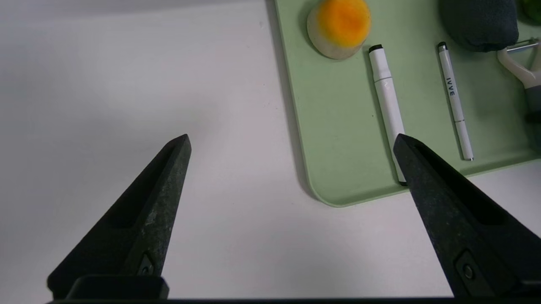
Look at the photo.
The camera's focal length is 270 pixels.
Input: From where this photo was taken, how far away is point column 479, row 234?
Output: It's 7.1cm away.
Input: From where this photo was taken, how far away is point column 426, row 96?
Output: It's 30.9cm away.
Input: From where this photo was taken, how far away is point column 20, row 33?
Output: It's 24.3cm away.
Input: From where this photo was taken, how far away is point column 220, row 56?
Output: It's 27.2cm away.
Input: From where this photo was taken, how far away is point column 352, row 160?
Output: It's 29.3cm away.
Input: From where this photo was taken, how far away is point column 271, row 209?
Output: It's 27.8cm away.
